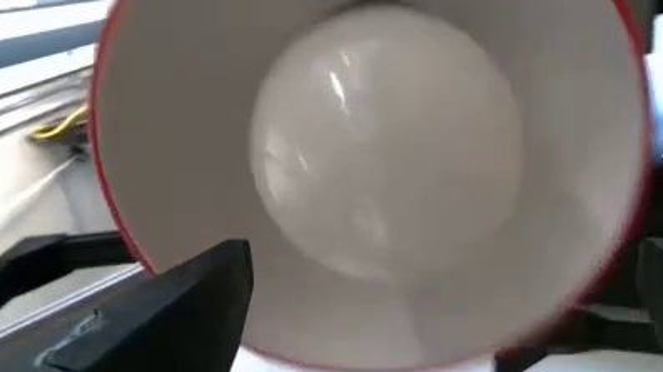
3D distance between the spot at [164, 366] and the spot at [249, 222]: 69 millimetres.
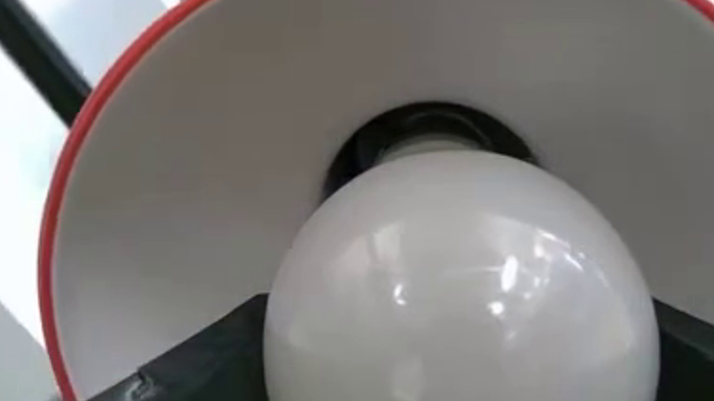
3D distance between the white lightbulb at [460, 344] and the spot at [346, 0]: 60 millimetres.
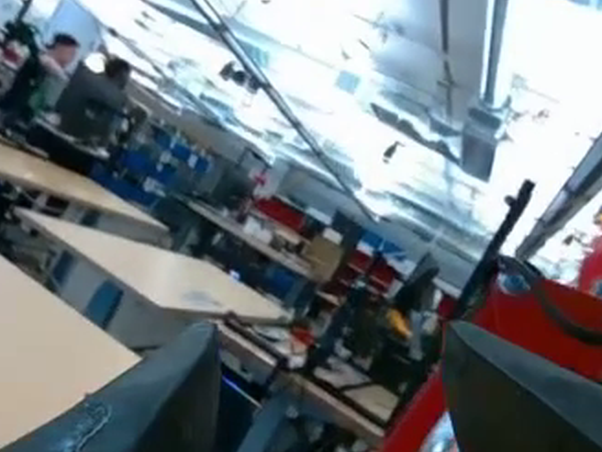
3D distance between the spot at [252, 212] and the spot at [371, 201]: 1129 millimetres.
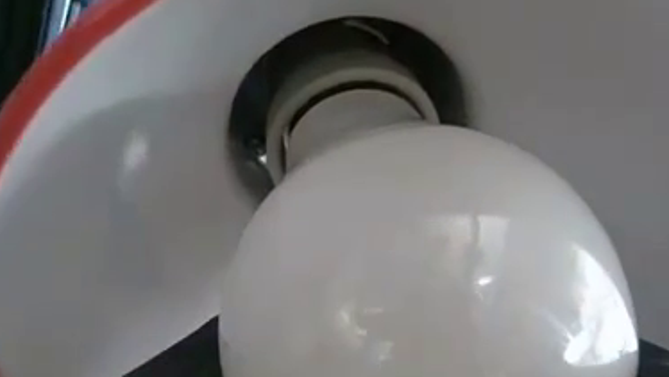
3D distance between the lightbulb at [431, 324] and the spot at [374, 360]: 8 millimetres.
